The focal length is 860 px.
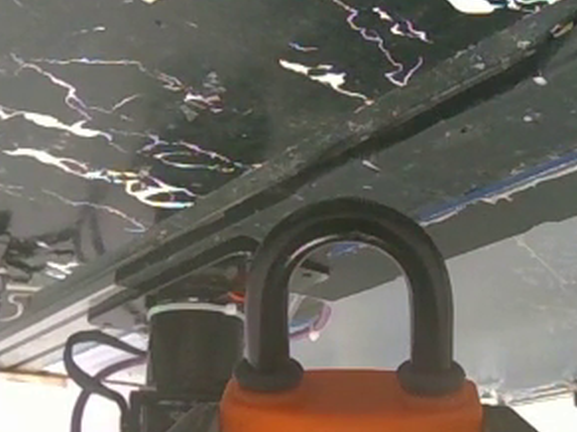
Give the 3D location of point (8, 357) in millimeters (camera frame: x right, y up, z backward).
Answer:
(-244, -126, -771)

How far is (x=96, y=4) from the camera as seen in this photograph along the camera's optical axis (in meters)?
0.28

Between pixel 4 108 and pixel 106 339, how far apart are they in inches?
10.52

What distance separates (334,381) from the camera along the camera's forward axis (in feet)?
0.46

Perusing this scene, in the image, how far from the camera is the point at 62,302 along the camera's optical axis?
59.8cm

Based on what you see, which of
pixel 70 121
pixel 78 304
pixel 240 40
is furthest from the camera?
pixel 78 304

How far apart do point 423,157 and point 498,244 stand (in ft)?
0.37

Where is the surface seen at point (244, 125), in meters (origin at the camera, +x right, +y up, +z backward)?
(-0.017, 0.035, -0.357)

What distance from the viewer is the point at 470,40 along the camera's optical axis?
297 mm

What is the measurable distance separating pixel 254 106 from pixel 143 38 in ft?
0.19

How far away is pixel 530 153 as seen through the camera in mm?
377

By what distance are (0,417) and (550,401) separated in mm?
583

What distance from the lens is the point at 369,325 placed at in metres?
0.64

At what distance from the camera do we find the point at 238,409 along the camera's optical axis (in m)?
0.14

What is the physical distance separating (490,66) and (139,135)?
5.72 inches

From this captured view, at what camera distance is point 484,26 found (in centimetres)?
28.8

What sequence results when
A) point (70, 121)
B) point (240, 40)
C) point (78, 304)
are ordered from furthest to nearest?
point (78, 304) > point (70, 121) > point (240, 40)

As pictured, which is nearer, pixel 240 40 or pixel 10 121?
pixel 240 40

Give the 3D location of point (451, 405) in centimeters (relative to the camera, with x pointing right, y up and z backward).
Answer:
(2.6, -3.0, -13.3)

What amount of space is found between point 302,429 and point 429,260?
0.03 m

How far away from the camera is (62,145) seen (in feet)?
1.24

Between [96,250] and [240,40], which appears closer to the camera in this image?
[240,40]
